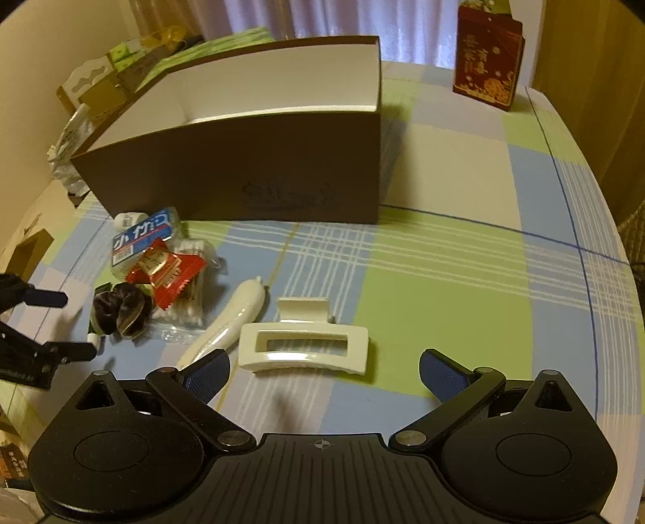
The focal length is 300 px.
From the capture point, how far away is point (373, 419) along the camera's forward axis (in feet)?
0.606

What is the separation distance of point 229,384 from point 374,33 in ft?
5.029

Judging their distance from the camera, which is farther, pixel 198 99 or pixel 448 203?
pixel 198 99

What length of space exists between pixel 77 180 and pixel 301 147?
1.141 metres

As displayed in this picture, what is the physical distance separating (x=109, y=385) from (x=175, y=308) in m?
0.167

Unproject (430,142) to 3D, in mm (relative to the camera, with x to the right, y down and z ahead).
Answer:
(137, -173, 337)

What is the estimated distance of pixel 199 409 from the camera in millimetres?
69

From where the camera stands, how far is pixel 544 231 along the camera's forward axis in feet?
0.815

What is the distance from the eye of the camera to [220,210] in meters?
0.288

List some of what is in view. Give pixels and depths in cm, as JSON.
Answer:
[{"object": "brown cardboard box", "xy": [250, 176], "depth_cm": 24.3}, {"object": "red paper bag", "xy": [488, 56], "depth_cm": 31.6}, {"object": "glossy cream handle", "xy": [230, 323], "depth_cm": 21.8}]

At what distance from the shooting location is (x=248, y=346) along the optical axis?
0.194 meters

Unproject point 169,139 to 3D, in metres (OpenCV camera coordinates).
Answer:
(-0.130, -0.119, 0.213)

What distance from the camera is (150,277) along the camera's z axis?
207 millimetres

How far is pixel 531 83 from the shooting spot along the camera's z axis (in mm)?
428

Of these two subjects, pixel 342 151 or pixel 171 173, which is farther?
pixel 171 173

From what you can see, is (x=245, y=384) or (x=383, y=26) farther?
(x=383, y=26)

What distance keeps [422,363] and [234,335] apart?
0.466ft

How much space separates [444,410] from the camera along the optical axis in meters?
0.068
